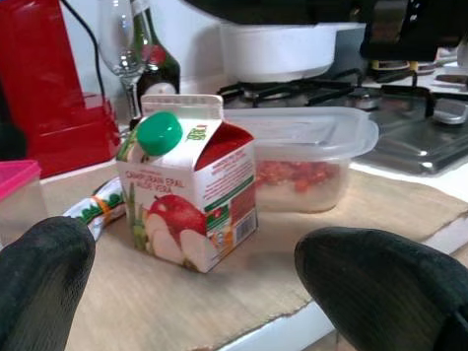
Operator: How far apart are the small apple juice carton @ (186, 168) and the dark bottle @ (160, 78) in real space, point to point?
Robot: 420 millimetres.
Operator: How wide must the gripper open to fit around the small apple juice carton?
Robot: 86 millimetres.
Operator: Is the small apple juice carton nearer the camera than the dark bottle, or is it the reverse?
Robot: The small apple juice carton.
